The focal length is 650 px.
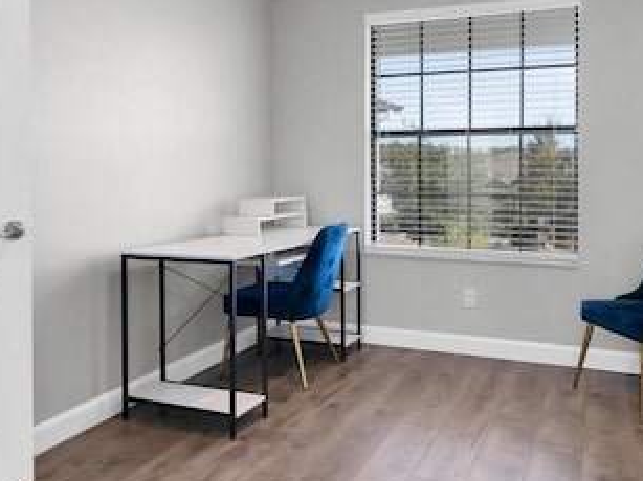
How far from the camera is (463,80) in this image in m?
3.91

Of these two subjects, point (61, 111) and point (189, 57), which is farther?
point (189, 57)

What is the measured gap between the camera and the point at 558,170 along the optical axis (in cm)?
373

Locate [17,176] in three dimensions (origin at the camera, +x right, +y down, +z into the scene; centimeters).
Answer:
(-104, -23, 229)

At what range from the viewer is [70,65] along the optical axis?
281 centimetres

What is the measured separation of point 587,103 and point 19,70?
2.86 meters

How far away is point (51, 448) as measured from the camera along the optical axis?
2848 millimetres

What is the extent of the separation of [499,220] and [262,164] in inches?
62.1

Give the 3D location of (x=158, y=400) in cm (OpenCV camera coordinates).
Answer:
(-73, 71, 311)

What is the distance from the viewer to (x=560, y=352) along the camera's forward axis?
377 centimetres

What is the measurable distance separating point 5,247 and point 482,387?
2.36m

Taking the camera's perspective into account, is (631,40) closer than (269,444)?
No

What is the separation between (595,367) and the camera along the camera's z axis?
3687 mm

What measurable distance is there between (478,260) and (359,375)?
38.8 inches

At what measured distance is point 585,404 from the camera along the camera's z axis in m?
3.20

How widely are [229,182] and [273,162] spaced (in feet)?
1.79

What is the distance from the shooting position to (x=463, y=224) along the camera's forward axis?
13.1 feet

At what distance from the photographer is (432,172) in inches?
160

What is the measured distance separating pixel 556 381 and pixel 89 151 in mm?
2622

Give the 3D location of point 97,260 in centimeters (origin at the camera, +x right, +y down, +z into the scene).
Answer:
(-101, 8, 304)

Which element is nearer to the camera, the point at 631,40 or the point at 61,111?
the point at 61,111
